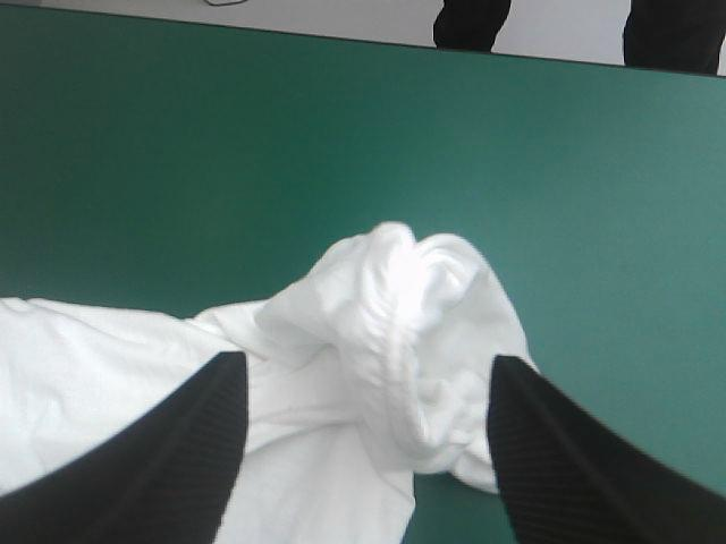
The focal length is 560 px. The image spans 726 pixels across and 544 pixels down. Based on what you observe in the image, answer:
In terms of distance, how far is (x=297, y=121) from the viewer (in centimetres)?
38.1

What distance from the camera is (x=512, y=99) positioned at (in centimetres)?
35.7

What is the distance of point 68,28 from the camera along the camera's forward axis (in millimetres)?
466

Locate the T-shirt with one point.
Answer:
(391, 307)

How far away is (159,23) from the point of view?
449mm

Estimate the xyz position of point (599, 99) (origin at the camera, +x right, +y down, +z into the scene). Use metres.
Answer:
(0.145, -0.090, 0.345)

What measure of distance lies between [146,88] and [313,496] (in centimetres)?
31.2

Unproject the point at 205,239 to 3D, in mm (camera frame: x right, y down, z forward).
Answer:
(-98, -4, 353)

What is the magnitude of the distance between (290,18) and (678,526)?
172.1 centimetres

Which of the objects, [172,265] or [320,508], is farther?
[172,265]

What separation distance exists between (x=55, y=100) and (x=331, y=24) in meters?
1.270

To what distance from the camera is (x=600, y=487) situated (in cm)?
7.3

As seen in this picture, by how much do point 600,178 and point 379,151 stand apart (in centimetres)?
13.2

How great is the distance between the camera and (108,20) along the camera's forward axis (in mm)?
461

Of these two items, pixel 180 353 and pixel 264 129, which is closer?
pixel 180 353

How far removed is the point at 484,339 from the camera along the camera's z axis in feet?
0.891

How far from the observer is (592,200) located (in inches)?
12.51

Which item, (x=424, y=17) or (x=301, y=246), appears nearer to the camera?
(x=301, y=246)
